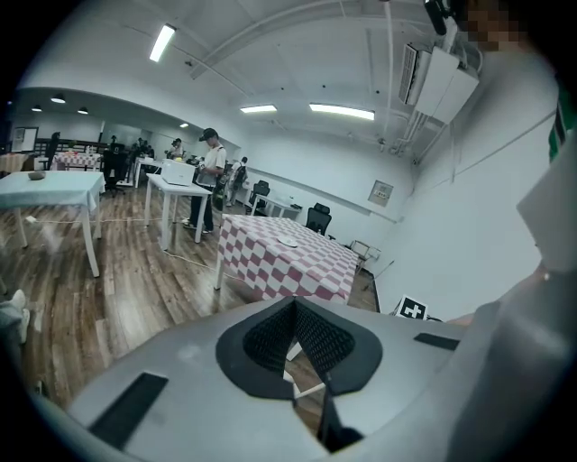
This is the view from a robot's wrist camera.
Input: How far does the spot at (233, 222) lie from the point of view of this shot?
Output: 0.923 metres
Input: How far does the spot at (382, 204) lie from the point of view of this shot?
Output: 2.888 metres
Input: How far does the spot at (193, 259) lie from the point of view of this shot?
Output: 1.392 metres
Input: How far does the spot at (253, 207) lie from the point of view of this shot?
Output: 3.603 metres
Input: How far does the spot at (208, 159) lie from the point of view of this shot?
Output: 1.678 metres
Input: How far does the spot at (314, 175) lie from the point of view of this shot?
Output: 3.530 metres
